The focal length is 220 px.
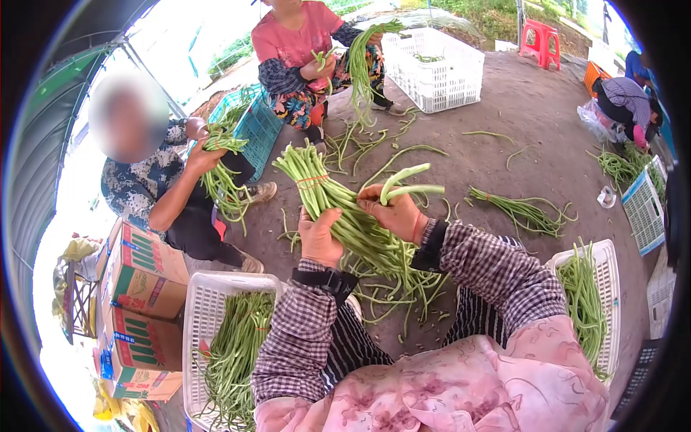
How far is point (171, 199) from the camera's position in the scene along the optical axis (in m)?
0.495

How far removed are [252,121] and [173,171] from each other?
529 mm

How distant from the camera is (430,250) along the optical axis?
308 millimetres

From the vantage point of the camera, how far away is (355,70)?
68.2 cm

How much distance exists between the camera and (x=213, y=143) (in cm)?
48.8

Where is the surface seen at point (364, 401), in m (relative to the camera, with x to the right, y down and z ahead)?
(0.026, 0.245, 0.219)

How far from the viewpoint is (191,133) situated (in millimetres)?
650

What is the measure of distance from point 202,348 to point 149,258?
2.081 ft

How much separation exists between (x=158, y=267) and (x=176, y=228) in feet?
1.886

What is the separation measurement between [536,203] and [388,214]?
770 mm

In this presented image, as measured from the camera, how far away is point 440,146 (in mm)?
896

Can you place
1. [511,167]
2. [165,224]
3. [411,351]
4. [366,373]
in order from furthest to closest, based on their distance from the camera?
[511,167] → [411,351] → [165,224] → [366,373]

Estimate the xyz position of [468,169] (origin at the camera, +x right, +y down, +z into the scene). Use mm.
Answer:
(524, -204, 824)

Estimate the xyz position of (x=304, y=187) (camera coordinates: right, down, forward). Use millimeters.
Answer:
(-62, -45, 324)

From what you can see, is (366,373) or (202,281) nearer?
(366,373)

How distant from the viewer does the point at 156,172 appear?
1.930ft

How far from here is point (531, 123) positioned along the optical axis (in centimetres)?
80.6

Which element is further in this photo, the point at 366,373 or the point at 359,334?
the point at 359,334

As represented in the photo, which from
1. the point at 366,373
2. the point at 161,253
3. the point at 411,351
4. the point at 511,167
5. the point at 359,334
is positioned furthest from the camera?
the point at 161,253

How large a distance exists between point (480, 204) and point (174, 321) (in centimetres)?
165.0

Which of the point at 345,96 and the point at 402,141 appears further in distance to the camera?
the point at 345,96

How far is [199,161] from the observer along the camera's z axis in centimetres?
49.2

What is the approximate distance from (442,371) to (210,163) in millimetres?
676
